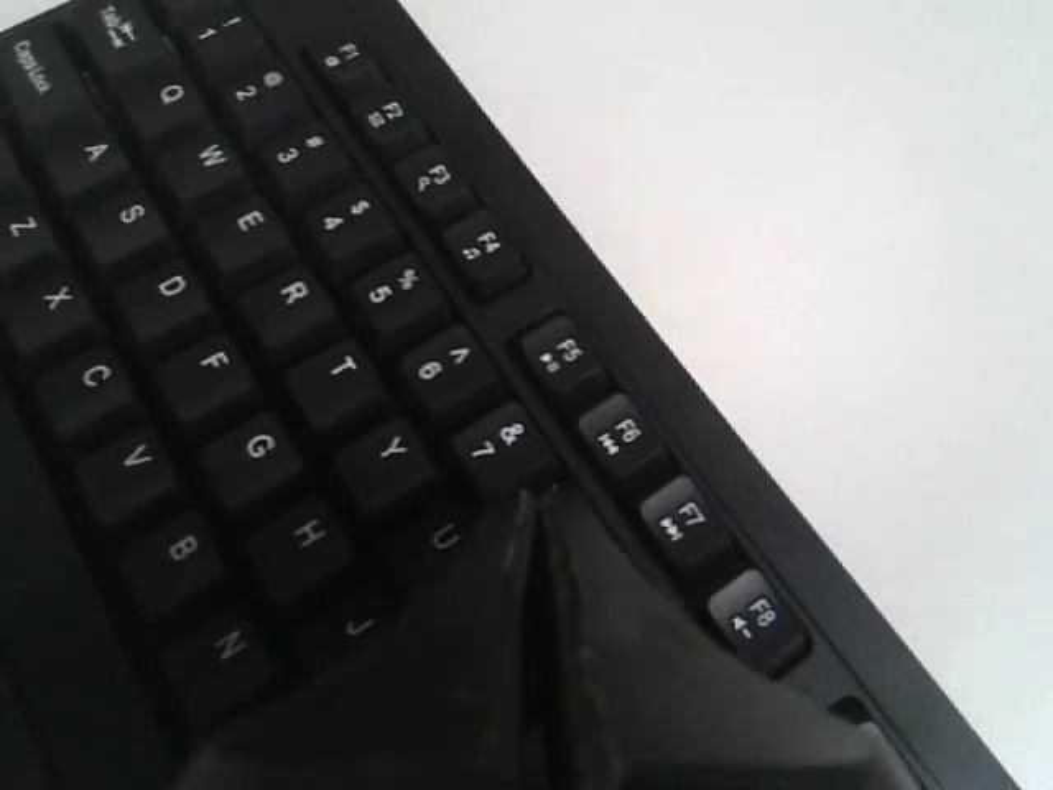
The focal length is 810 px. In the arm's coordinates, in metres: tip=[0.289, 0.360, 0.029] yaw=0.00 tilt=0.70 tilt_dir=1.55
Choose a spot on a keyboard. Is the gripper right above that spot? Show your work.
Keyboard: pixel (247, 297)
Spot straight below the gripper: (530, 598)
Error right in the image ≈ -0.055 m
Error up in the image ≈ 0.055 m
Image right, in the arm's axes = (cos(yaw), sin(yaw)) = (cos(0.00), sin(0.00)) = (1.000, 0.000)
Image up, in the arm's axes = (-sin(yaw), cos(yaw)) = (0.000, 1.000)
Move = error right × image right + error up × image up = -0.055 × (1.000, 0.000) + 0.055 × (0.000, 1.000) = (-0.055, 0.055) m
Target = tip + move = (0.289, 0.360) + (-0.055, 0.055) = (0.234, 0.415) m
Distance to move = √((-0.055)² + 0.055²) = 0.078 m
Lined up (within 0.02 m)? 0.078 ≥ 0.02, so no
